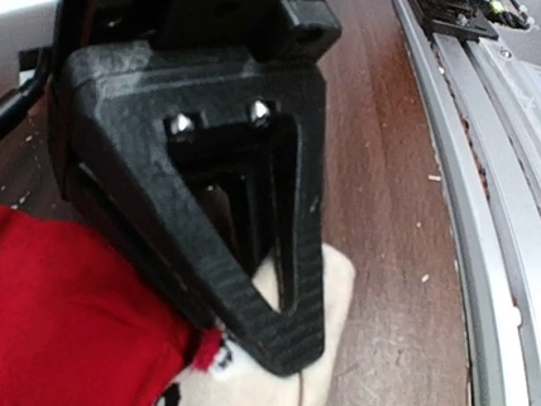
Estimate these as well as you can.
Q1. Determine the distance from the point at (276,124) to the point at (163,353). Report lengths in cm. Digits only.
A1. 6.8

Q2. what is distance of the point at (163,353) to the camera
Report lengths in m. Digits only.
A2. 0.108

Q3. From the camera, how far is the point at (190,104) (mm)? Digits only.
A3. 92

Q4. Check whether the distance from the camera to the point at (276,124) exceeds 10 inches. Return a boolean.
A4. False

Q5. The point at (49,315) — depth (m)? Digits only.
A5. 0.112

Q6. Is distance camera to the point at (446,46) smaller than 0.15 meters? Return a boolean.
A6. False

